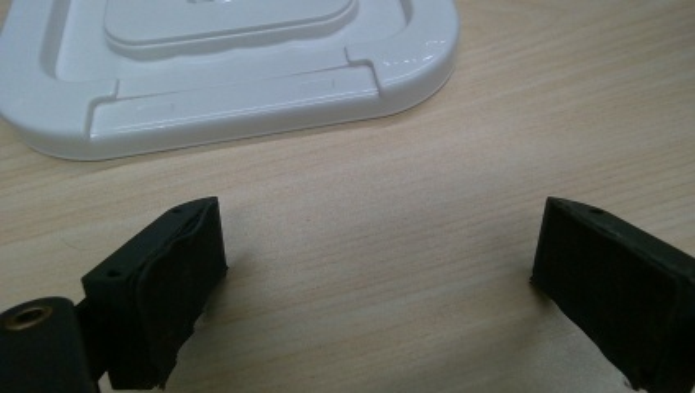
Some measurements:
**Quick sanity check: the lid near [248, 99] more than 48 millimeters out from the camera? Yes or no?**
yes

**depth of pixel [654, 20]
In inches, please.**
5.9 inches, roughly.

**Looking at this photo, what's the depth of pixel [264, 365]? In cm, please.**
Around 9.2 centimeters.

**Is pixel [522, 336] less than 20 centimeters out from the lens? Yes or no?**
yes

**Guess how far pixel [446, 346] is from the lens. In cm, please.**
Close to 9.3 centimeters.

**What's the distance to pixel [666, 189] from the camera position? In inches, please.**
Its depth is about 4.5 inches.

